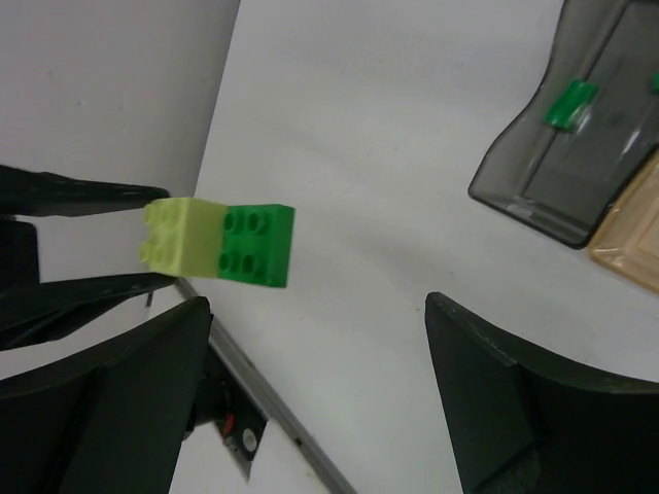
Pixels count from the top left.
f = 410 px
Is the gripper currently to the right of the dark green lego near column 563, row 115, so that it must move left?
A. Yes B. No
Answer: B.
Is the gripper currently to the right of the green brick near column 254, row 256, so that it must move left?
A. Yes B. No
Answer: A.
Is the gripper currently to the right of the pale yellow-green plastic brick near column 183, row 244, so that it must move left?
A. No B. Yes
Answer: B.
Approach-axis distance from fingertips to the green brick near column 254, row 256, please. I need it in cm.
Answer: 1.5 centimetres
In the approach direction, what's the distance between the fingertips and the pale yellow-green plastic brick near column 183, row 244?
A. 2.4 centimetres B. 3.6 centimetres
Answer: A.
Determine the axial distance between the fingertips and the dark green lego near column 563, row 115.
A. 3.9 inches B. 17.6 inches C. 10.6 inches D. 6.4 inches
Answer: D.
